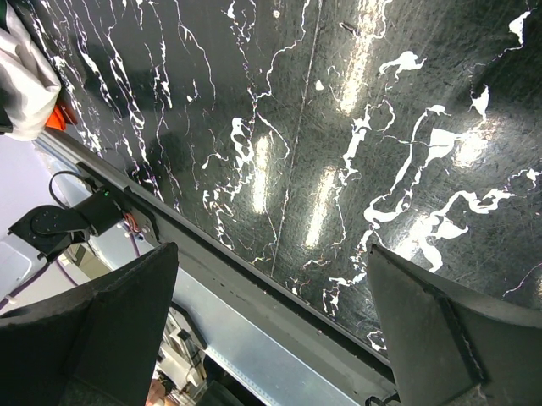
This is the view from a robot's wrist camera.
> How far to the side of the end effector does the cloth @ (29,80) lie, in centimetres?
Left: 30.8 cm.
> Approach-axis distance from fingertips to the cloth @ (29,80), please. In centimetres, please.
31.0 cm.
